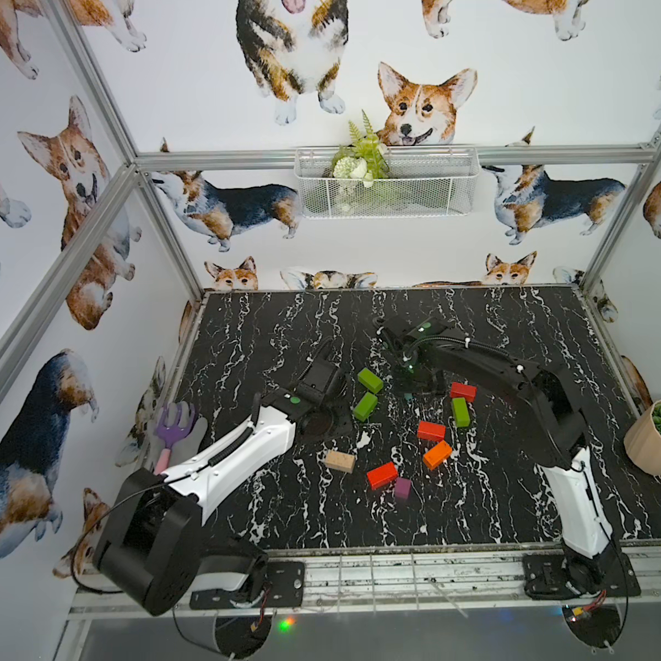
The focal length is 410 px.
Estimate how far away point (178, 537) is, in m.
0.410
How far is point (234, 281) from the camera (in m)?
1.264
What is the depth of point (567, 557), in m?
0.690
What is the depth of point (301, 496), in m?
0.860
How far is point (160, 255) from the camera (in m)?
1.103
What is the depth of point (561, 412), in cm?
58.0
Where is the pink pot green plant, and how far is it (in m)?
(652, 437), 0.814 m
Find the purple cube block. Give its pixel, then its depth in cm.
(404, 486), 86.7 cm
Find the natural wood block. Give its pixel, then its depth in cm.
(342, 461), 87.8 cm
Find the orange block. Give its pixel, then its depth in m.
(438, 455), 0.887 m
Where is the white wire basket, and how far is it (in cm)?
(435, 183), 86.7 cm
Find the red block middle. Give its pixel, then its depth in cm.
(429, 431), 92.6 cm
